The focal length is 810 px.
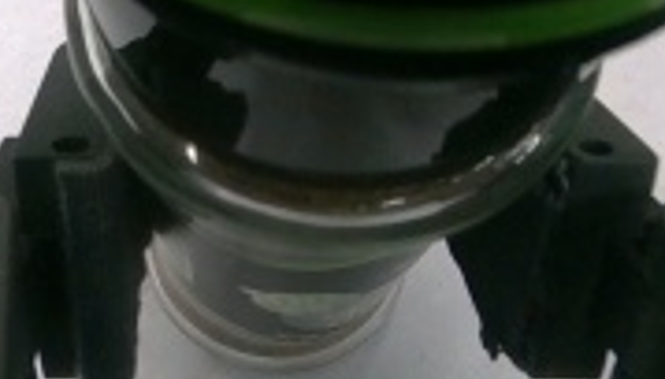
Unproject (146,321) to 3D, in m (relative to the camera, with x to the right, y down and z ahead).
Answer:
(-0.030, 0.021, 0.127)

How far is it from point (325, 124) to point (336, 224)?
0.010 metres

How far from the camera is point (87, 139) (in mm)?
67

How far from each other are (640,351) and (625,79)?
3.84 inches

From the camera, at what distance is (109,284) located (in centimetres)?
6.7

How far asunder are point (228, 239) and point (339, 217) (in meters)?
0.011

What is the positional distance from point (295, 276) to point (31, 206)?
0.92 inches

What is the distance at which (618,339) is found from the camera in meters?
0.069

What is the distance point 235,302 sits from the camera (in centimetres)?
8.4

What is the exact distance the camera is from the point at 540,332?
7.4 centimetres

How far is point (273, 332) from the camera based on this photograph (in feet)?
0.316

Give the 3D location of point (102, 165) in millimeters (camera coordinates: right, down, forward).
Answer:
(-19, -2, 64)

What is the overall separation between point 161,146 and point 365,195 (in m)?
0.014

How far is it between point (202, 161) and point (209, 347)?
0.075 metres

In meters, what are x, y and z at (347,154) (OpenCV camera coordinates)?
(0.001, -0.002, 0.048)

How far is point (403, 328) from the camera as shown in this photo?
13.2 centimetres

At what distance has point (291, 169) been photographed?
51 mm

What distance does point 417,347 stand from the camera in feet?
0.432
